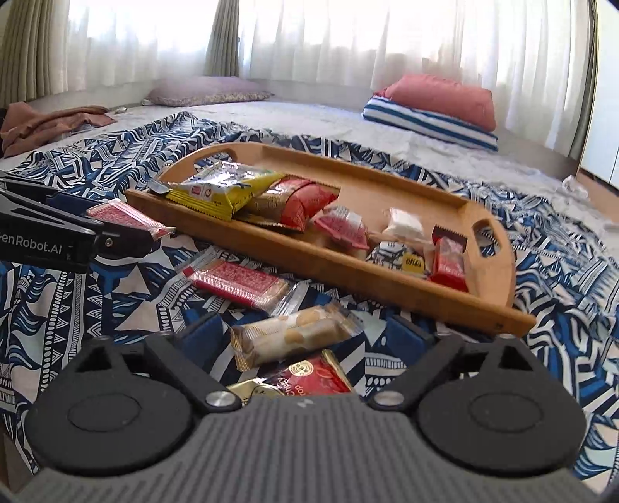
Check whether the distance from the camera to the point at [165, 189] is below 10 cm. No.
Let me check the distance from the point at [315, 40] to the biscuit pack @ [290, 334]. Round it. Approximately 177 cm.
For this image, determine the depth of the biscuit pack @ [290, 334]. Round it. Approximately 15 cm.
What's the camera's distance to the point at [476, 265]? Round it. Approximately 24 cm.
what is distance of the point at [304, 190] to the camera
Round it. Approximately 24 cm.
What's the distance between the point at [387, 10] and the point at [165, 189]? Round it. Approximately 166 cm.
